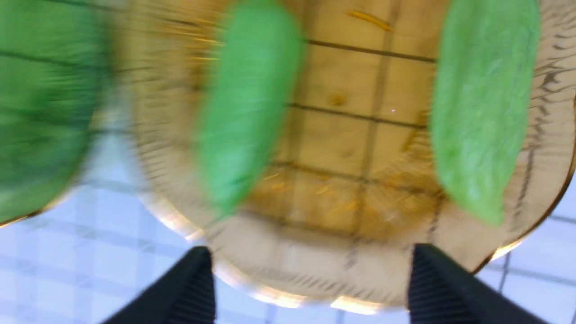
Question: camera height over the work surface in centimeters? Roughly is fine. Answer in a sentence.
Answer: The camera is at 26 cm.

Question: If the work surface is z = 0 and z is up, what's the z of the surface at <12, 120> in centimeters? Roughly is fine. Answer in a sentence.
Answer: It's 0 cm up.

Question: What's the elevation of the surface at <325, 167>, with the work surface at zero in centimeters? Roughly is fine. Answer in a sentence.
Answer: It's 0 cm up.

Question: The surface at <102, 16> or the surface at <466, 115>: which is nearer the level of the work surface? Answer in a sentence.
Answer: It's the surface at <102, 16>.

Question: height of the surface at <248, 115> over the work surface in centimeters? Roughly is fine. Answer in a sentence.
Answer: It's 5 cm up.

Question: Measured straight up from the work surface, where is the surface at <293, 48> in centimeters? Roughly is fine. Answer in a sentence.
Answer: It's 4 cm up.

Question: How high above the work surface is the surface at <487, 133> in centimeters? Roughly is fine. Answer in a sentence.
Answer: It's 5 cm up.

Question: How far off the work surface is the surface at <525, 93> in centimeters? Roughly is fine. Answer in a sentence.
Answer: It's 5 cm up.

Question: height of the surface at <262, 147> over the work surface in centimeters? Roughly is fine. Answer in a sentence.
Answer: Its height is 4 cm.

